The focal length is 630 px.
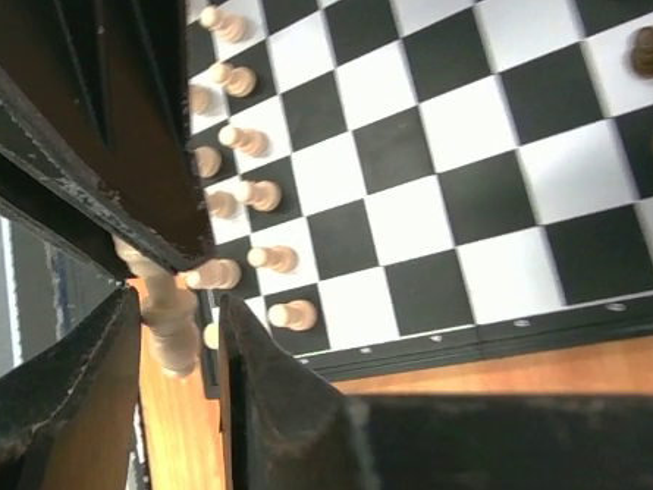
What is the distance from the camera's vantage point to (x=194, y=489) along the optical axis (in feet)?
1.277

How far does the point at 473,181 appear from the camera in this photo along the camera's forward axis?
30.2 cm

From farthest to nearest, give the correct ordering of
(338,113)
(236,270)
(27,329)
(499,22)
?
(27,329) → (236,270) → (338,113) → (499,22)

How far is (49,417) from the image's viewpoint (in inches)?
2.84

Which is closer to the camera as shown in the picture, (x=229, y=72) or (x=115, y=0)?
(x=115, y=0)

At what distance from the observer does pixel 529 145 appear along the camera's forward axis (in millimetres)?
292

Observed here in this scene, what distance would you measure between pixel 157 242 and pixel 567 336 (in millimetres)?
207

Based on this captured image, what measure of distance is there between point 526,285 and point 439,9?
0.443 ft

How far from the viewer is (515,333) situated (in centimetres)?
29.2

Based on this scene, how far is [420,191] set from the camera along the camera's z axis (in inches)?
12.31

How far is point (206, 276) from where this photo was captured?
335mm

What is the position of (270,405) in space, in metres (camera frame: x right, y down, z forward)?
(-0.007, 0.020, 0.080)

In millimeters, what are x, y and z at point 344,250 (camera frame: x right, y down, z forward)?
(7, 3, 329)

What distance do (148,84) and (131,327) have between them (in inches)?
2.04

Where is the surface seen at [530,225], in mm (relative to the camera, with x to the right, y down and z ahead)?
(85, -9, 291)

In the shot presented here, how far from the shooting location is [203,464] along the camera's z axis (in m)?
0.387

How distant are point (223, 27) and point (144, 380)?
23.5 centimetres

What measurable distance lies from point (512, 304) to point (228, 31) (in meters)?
0.217

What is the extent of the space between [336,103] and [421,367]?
13.9cm

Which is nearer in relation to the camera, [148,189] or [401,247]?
[148,189]

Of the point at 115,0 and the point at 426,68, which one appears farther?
the point at 426,68

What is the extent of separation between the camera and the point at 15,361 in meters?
0.474

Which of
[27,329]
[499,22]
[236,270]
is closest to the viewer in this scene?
[499,22]
